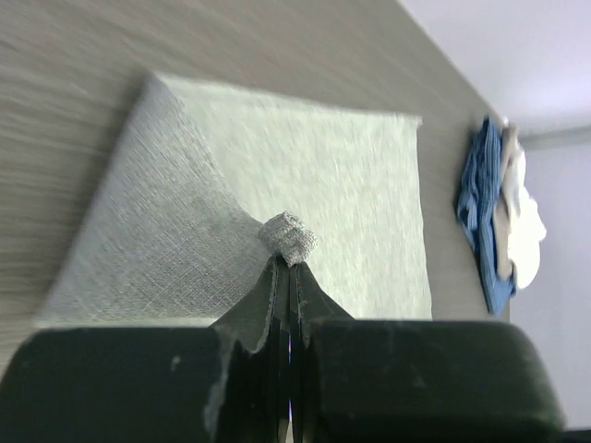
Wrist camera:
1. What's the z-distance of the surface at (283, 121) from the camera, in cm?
27.2
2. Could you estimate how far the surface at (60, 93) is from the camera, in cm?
16.4
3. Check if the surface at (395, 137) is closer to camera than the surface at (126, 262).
No.
